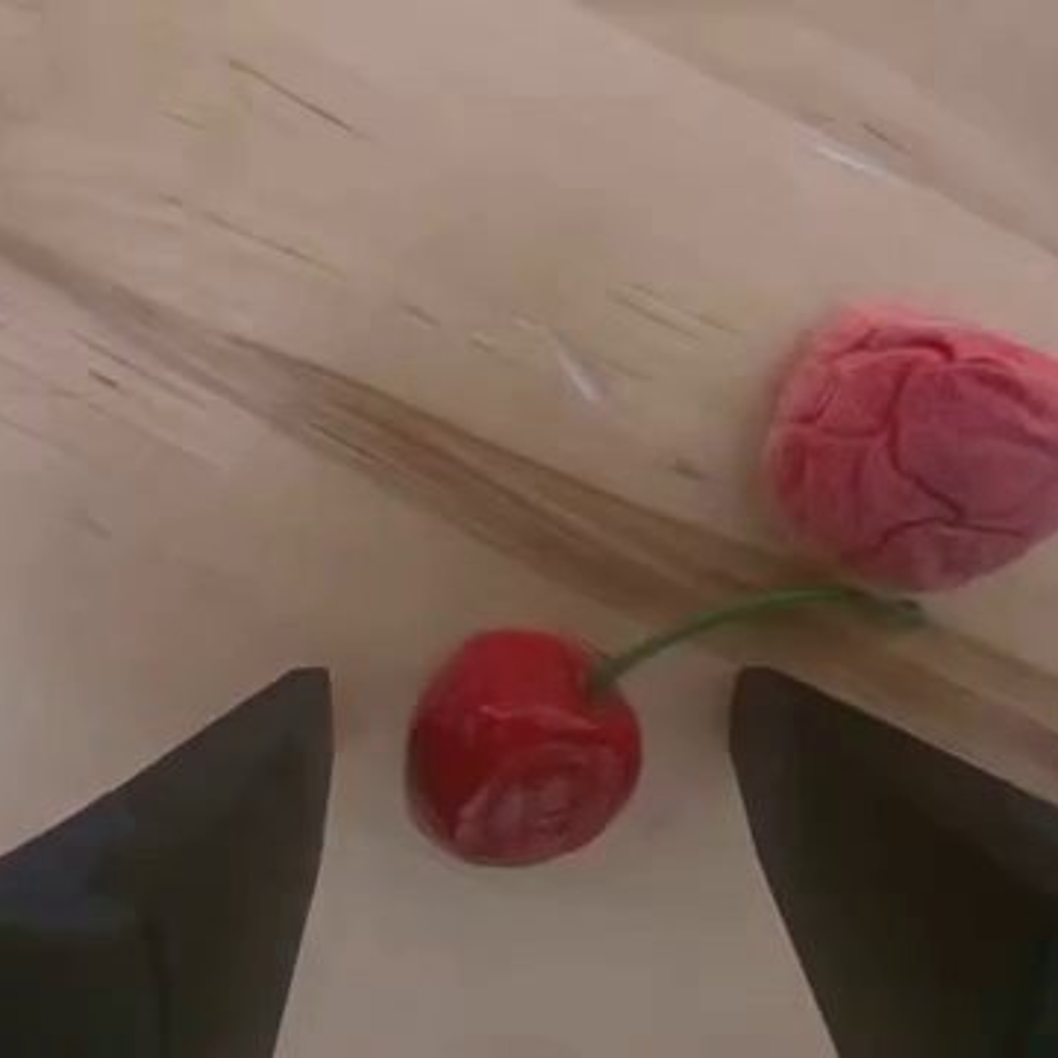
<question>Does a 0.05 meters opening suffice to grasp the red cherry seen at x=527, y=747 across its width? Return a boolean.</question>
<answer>True</answer>
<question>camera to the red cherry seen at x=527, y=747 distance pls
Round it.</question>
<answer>Roughly 0.10 meters</answer>
